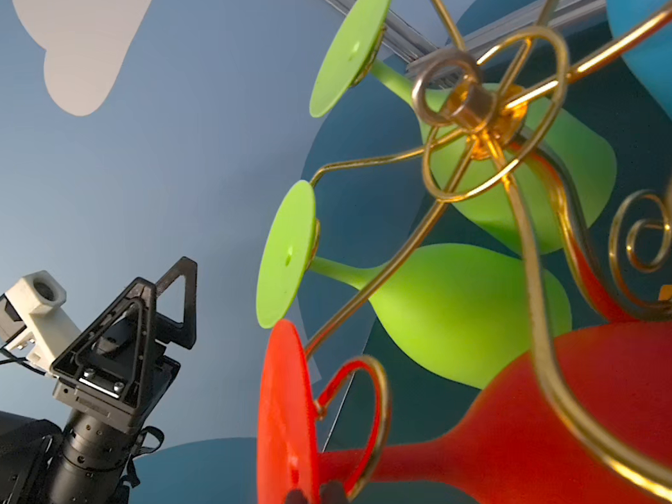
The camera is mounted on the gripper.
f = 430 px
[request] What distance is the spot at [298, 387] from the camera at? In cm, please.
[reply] 9.6 cm
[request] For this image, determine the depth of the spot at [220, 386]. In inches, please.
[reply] 28.1 in
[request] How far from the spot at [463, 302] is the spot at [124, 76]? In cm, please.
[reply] 58.8 cm
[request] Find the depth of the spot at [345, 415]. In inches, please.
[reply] 27.9 in
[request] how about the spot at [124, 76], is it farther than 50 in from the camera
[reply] no
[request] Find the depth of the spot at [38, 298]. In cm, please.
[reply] 31.4 cm
